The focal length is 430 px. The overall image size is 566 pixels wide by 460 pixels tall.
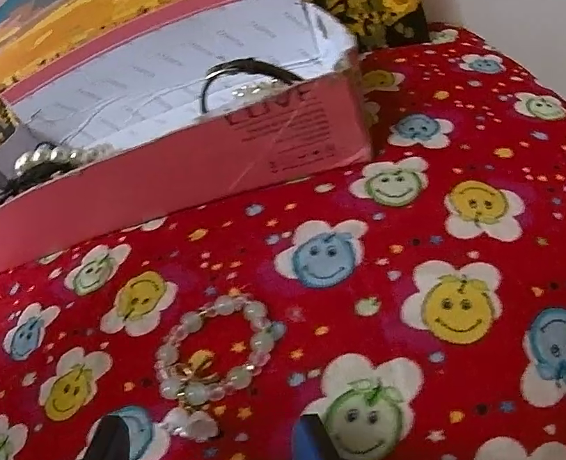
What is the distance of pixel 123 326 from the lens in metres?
0.179

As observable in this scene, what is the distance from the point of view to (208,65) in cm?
33.6

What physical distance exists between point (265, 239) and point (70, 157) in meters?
0.159

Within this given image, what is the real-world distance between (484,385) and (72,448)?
15.1 cm

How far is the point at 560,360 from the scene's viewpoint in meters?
0.114

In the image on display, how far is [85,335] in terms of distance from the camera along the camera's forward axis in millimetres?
181

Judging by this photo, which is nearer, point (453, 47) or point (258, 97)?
point (258, 97)

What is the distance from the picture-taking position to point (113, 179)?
208 mm

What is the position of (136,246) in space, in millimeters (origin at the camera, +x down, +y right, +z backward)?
(7, -78, -219)

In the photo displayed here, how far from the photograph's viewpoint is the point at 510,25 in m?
0.360

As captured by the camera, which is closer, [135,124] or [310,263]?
[310,263]

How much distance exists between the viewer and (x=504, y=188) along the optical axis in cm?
17.7

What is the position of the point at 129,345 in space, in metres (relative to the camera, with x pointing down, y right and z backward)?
(0.049, -0.066, -0.169)

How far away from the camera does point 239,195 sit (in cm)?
22.6

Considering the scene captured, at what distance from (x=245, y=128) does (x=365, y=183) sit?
0.061 metres

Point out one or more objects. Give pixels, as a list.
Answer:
- clear bead bracelet (218, 357)

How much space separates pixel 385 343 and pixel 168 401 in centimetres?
8.1
